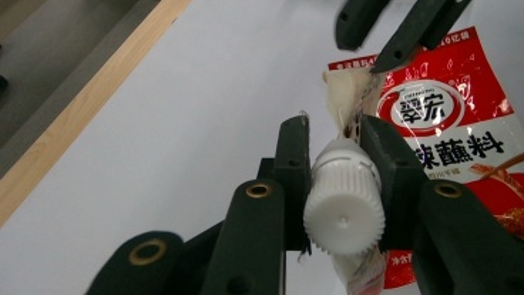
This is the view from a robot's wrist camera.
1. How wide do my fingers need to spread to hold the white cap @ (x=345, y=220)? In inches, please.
About 0.7 in
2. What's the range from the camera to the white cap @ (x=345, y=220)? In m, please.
About 0.074 m
